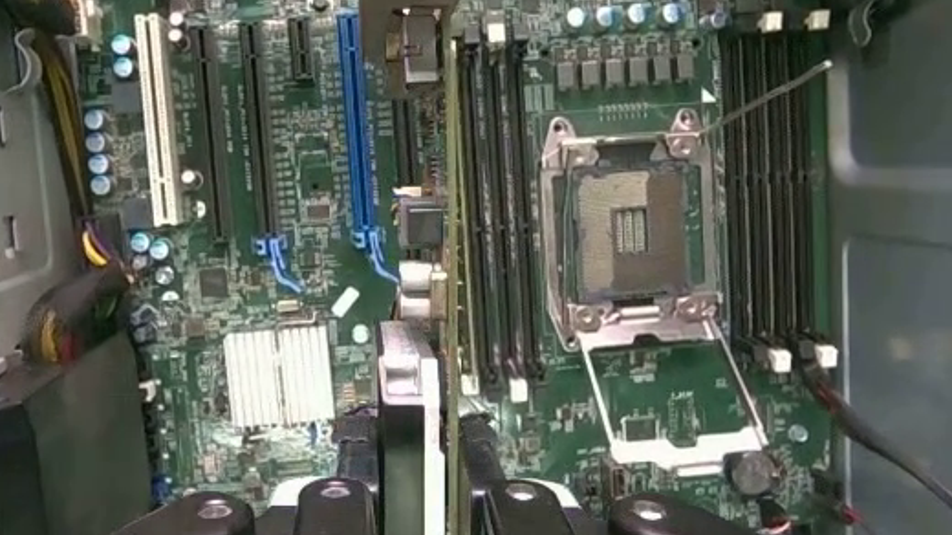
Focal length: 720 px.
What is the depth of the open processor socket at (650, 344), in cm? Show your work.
Physical size ≈ 13.7 cm
Endpoints: (612, 135), (674, 471)
Size in the image = √((674 − 612)² + (471 − 135)²) = 342 px
Depth = focal length × physical size ÷ size in the image = 720 × 13.7 ÷ 342 = 28.8 cm
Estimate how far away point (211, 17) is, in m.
0.302
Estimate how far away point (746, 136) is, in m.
0.313
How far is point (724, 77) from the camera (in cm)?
30.9
